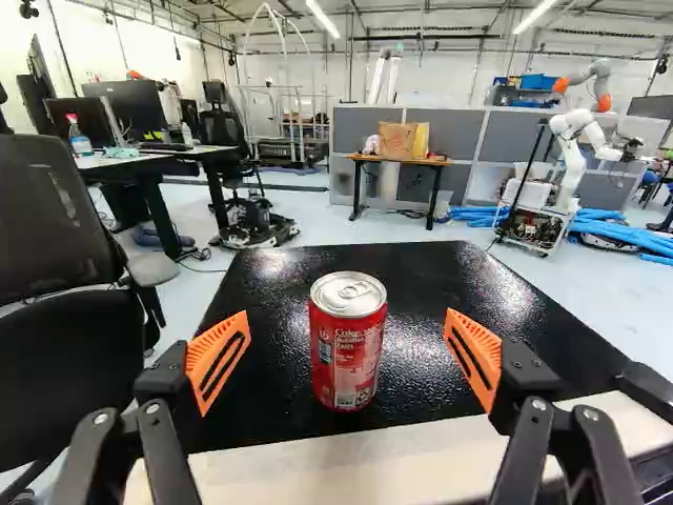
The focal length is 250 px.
<question>Determine whether the spot at pixel <402, 116> is located at a distance greater than 5 feet from the camera.</question>
<answer>yes</answer>
<question>Less than 0.3 feet from the camera: is that where the spot at pixel <476, 456> is?</question>
<answer>no</answer>
<question>depth of the spot at pixel <135, 19>
(in feet)</question>
<answer>approximately 17 feet</answer>
<question>Where along the depth axis is the spot at pixel <559, 38>, counting from the camera in feet?</question>
<answer>approximately 19 feet</answer>
<question>So how far is the spot at pixel <476, 456> from the spot at pixel <101, 138> in feet?</question>
<answer>approximately 8 feet</answer>
<question>How far off is the spot at pixel <495, 129> from whoever took this picture in feet?</question>
<answer>approximately 9 feet</answer>
<question>Report the depth value at the spot at pixel <101, 138>. (in feet)</question>
<answer>approximately 5 feet</answer>
<question>Estimate the distance that separates the spot at pixel <135, 19> and the spot at pixel <559, 38>. (in feet)</question>
<answer>approximately 32 feet</answer>
